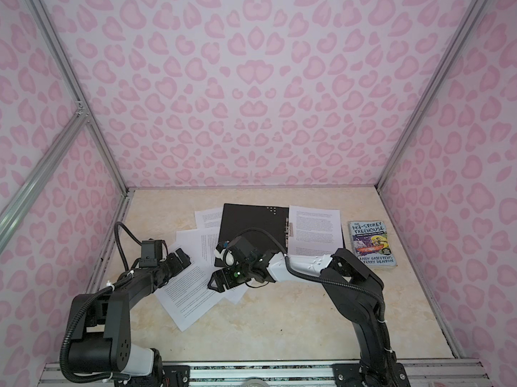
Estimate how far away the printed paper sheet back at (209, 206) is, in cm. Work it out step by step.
Actual span ≈ 11.3 cm
Opposite edges: (196, 207), (222, 206)
Span in the image = √((222 - 196)² + (207 - 206)²) = 26 px
Focal length ≈ 270 px
Depth = focal length × actual span / span in the image = 270 × 11.3 / 26 = 117.3 cm
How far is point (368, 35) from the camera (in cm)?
81.2
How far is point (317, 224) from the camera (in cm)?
109.0
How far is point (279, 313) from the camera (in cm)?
87.0
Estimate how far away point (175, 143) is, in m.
1.088
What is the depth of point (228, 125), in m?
1.033
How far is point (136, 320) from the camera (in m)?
0.861
